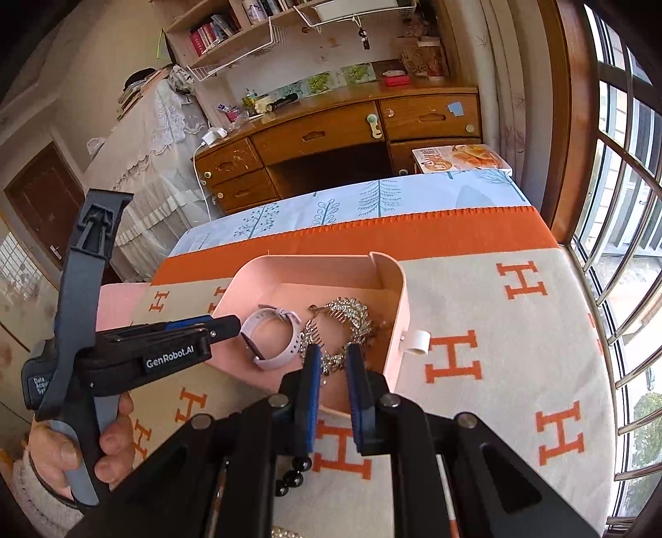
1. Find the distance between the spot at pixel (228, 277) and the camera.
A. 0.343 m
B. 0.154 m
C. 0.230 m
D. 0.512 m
A
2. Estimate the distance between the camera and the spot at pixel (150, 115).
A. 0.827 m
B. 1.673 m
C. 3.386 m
A
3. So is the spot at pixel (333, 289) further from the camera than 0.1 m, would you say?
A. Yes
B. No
A
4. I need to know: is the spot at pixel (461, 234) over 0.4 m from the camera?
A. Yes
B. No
B
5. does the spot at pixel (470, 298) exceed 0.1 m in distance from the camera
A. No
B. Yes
B
